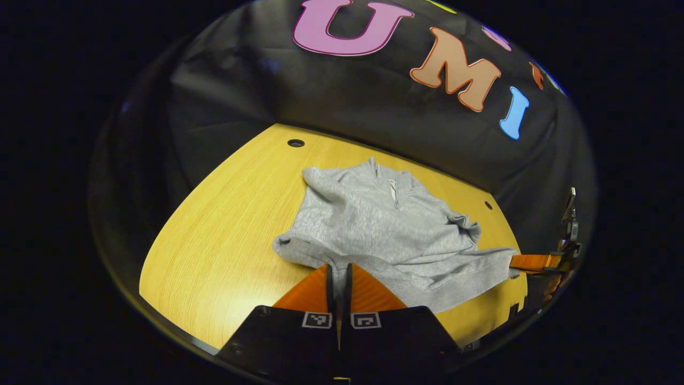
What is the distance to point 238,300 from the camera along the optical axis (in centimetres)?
17.1

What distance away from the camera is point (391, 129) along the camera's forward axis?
0.479 meters

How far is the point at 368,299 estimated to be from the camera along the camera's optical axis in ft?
0.278

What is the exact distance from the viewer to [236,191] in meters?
0.319

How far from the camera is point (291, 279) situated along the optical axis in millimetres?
223

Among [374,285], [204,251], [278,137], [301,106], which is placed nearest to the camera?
[374,285]

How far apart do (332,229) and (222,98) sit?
0.554m

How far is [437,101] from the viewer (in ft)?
1.216

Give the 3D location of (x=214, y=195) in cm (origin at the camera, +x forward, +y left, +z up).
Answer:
(29.4, 27.3, -0.2)

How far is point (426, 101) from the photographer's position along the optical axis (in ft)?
1.236

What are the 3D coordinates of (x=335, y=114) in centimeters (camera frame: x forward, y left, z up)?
(45.0, 1.6, 26.7)

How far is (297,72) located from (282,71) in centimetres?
4.4

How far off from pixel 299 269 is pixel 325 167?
0.299 m

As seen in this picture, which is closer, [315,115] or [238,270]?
[238,270]

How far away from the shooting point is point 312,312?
0.070 m

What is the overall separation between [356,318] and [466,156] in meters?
0.670

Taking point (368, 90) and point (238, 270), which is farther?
point (368, 90)

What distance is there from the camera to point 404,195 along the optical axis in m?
0.402

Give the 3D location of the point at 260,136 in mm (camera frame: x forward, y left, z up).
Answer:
(500, 272, 224)

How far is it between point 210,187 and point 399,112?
53.8 cm

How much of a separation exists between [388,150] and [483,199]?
52.6cm

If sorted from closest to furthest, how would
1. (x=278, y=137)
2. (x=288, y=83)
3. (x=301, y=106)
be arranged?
(x=288, y=83) → (x=301, y=106) → (x=278, y=137)
